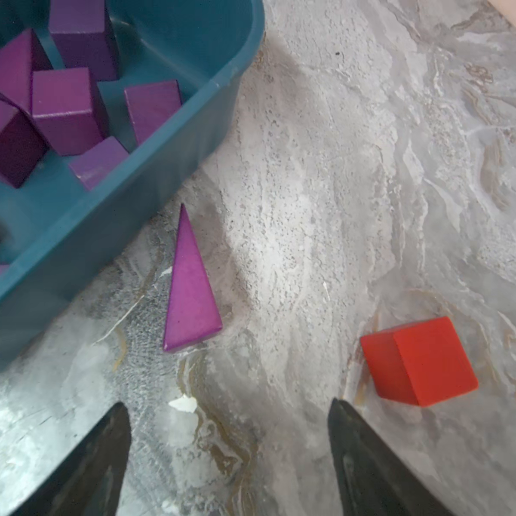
Question: How far left or right should I steer the arm to line up with the purple wedge at pixel (190, 290) (centimeters)?
Answer: 1.9cm to the left.

Question: How far left or right should I steer the arm to line up with the red cube at pixel (418, 360) (centimeters)?
Answer: 7.9cm to the right.

Question: Project the fingertip-to-purple wedge at pixel (190, 290) vector onto the approach axis: how long is it (centimeters)?
Answer: 4.2cm.

Question: What distance is the red cube at pixel (418, 360) from the camera at (centimeters)?
Answer: 12.3cm.

